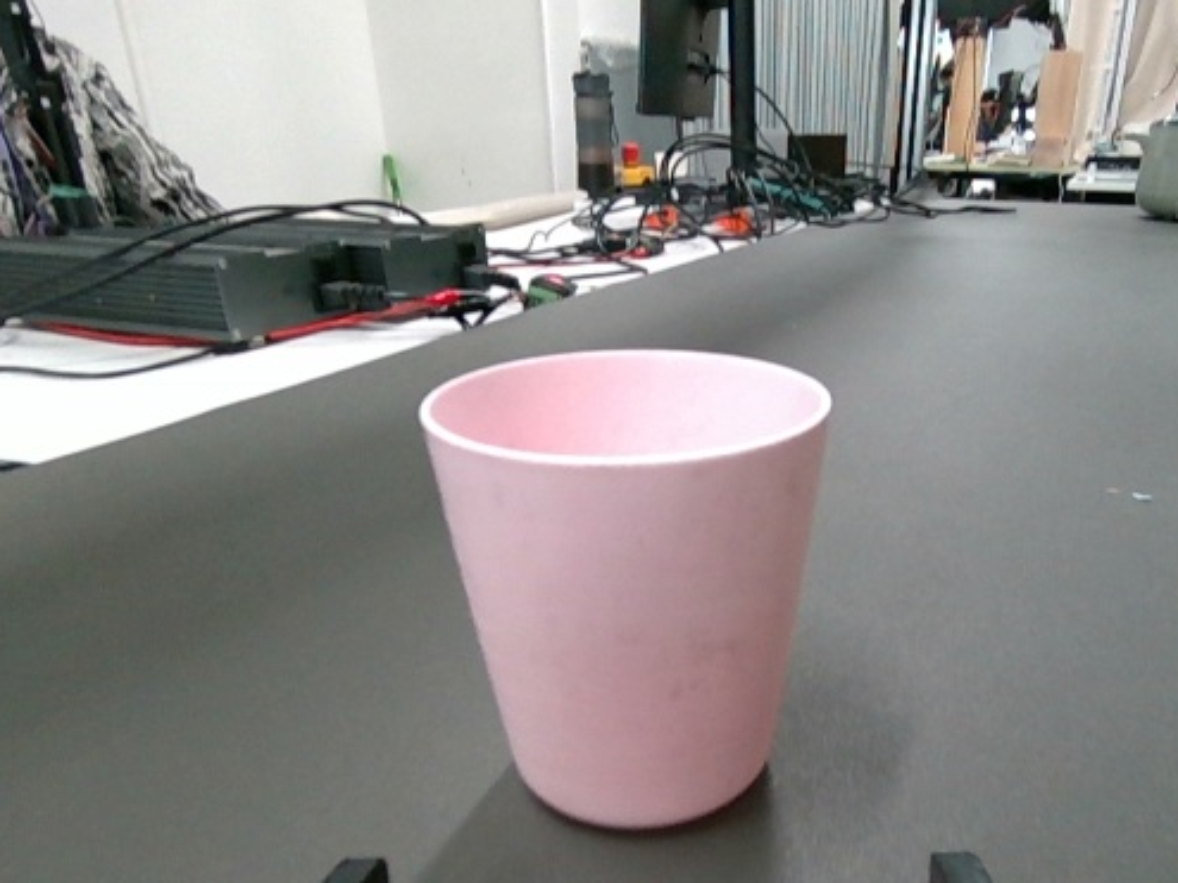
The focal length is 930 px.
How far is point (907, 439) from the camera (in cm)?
41.7
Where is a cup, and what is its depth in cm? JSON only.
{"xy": [631, 586], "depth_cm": 15.2}
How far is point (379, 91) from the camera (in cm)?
277.3
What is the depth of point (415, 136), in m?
2.795
